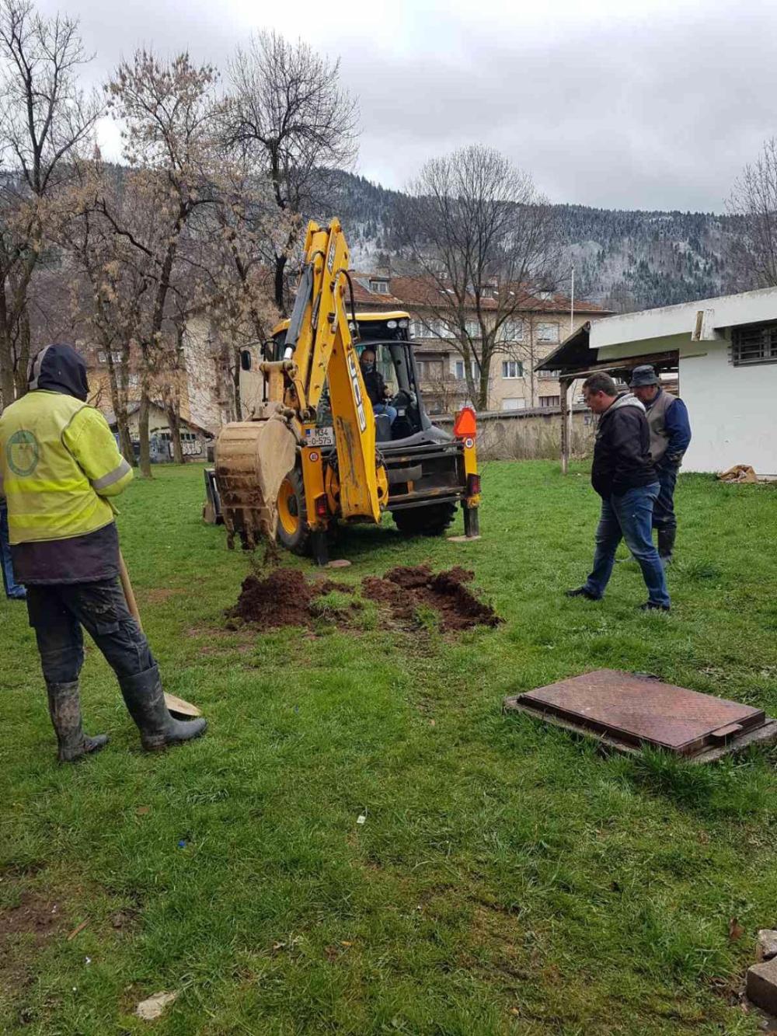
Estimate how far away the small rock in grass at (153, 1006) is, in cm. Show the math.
Edges: (136, 1015), (177, 993)
Actual size ≈ 15.1 cm
Size in the image = √((177 − 136)² + (1015 − 993)²) = 47 px
Focal length ≈ 730 px
Distance from the camera = focal length × actual size / size in the image = 730 × 15.1 / 47 = 234.5 cm
